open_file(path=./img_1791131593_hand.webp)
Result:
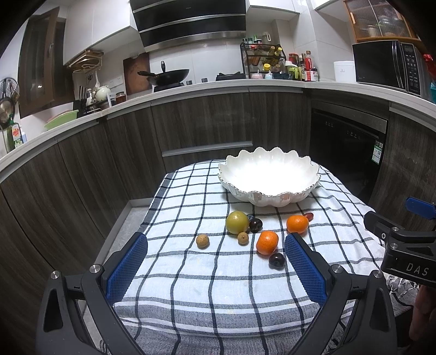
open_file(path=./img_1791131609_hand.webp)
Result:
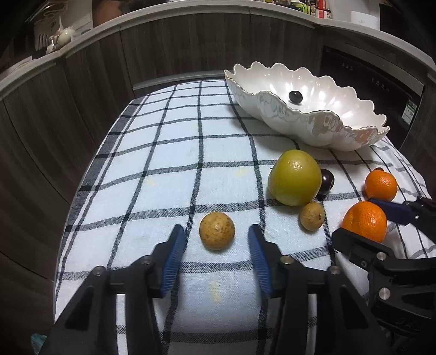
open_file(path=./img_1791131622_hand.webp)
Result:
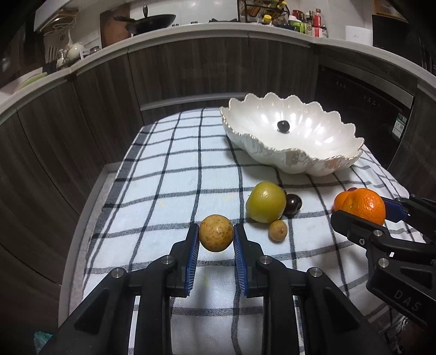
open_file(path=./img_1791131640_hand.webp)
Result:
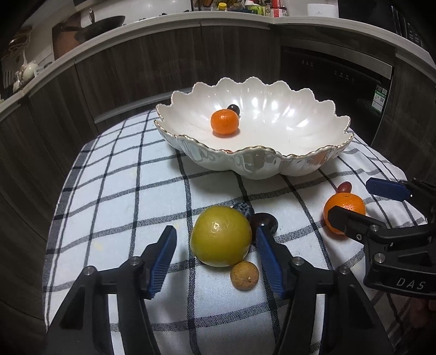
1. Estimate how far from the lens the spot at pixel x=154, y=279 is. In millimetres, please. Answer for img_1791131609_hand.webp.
67
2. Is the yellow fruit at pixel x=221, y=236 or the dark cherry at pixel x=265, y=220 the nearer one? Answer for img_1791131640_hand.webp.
yellow fruit
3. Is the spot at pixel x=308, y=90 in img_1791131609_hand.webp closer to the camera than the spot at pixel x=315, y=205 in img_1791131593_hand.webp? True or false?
True
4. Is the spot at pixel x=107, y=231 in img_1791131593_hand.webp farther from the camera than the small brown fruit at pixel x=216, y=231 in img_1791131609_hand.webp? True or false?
True
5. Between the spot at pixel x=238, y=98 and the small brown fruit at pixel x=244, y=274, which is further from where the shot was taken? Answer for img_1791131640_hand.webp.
spot at pixel x=238, y=98
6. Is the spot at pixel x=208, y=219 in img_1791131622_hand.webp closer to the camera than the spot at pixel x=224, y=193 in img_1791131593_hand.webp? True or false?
True
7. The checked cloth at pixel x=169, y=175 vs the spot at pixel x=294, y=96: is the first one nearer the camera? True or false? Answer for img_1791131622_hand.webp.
True
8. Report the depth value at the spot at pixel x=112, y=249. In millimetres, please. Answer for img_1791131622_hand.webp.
168
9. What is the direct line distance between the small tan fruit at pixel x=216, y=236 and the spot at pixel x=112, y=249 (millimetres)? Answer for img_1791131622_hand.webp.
152
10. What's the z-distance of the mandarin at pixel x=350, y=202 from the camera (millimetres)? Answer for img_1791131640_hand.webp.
117
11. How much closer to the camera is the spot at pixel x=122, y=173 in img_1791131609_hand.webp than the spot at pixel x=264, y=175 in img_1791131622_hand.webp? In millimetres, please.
82
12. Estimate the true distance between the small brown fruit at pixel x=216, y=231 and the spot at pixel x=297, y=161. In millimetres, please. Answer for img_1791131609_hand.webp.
78
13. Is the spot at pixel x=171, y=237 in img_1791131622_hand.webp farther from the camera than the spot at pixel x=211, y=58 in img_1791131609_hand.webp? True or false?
False
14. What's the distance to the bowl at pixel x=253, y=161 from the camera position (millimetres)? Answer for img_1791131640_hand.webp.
130
